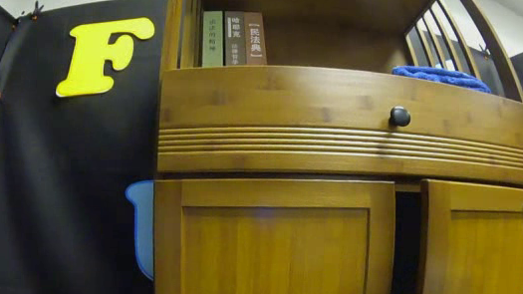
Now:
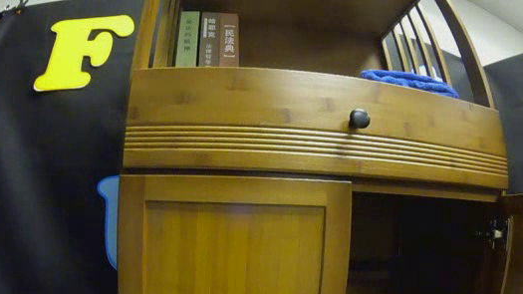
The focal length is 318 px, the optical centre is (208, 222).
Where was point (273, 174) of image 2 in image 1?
[314, 176]
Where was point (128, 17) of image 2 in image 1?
[147, 19]
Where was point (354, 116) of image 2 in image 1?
[394, 113]
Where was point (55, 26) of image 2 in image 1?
[73, 31]
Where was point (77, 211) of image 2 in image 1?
[107, 218]
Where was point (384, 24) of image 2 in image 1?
[406, 19]
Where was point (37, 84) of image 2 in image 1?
[59, 89]
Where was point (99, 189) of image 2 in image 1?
[128, 195]
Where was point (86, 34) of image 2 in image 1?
[106, 38]
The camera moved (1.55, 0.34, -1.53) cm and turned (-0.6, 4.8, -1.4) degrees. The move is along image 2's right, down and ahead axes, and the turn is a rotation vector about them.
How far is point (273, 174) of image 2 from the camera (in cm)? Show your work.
Match in image 1: (314, 176)
Lens distortion: too large to triangulate
Depth by eye ≈ 36.5 cm
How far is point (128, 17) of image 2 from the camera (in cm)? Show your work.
Match in image 1: (147, 19)
Lens distortion: too large to triangulate
Depth by eye ≈ 78.1 cm
